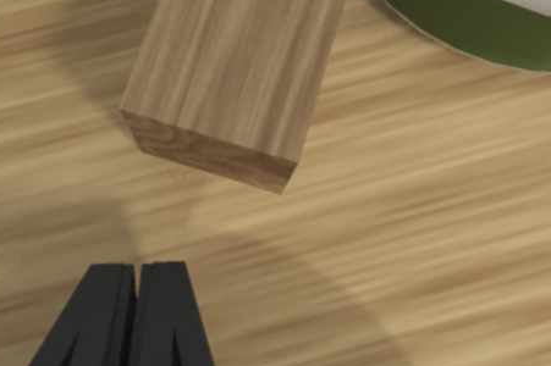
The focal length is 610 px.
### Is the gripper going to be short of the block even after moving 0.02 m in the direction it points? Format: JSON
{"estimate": false}

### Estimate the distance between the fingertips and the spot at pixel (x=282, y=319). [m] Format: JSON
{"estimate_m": 0.025}

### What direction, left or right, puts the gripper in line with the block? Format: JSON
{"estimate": "right"}

